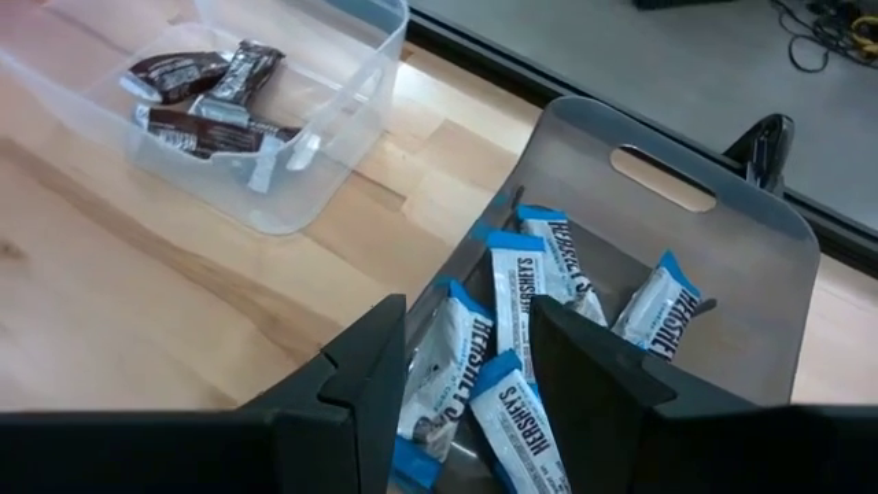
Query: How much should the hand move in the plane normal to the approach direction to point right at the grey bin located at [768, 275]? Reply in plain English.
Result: The alignment correction needed for the grey bin located at [768, 275] in the gripper frame is 15.7 cm right and 3.7 cm down.
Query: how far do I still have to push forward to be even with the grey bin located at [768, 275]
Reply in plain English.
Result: Only counting the approach direction, the grey bin located at [768, 275] is forward of the fingertip plane by 10.8 cm.
